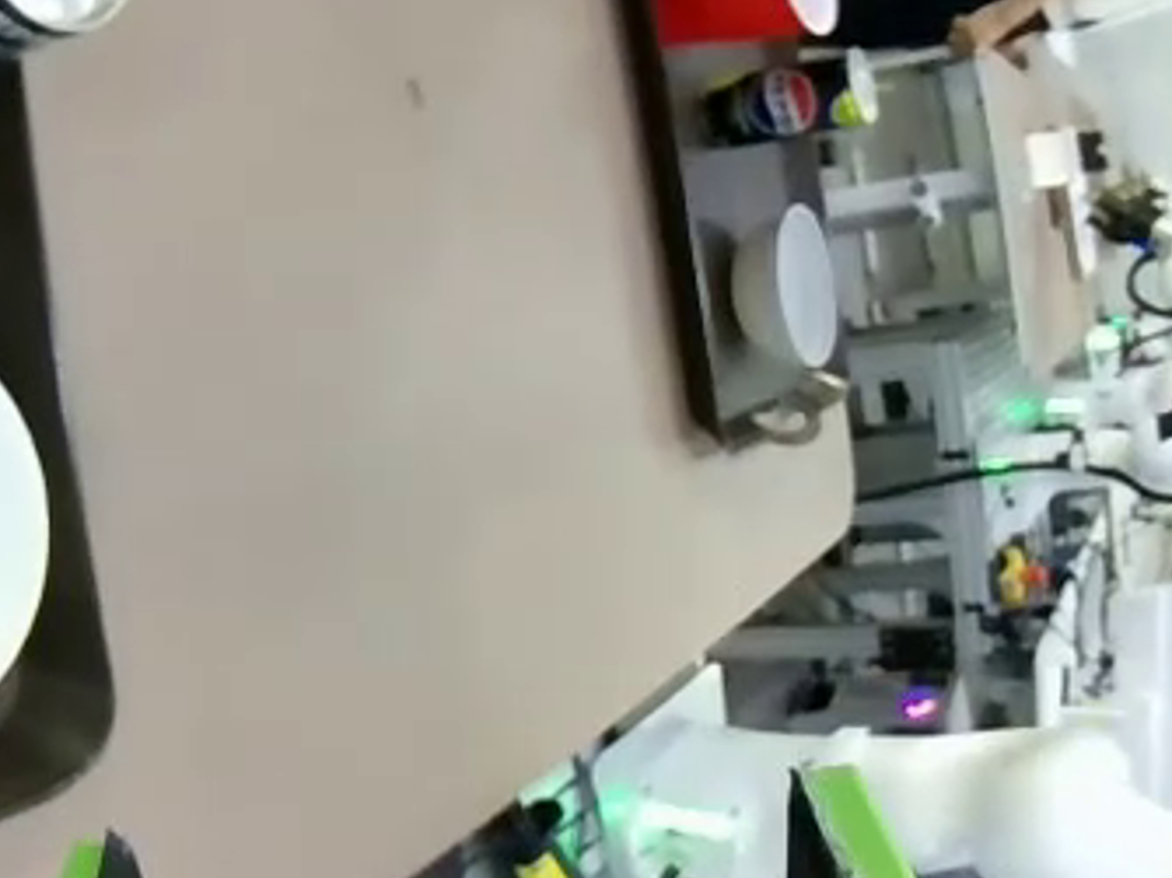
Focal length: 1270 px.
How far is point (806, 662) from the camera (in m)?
2.740
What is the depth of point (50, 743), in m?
0.382
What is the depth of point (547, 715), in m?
0.646
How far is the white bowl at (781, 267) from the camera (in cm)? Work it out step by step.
Physical span ≈ 9.6 cm
Opposite edges: (773, 229), (796, 367)
Span in pixels = √((796 − 773)² + (367 − 229)²) = 140 px
Distance = focal length × physical span / span in pixels = 1270 × 9.6 / 140 = 87.1 cm
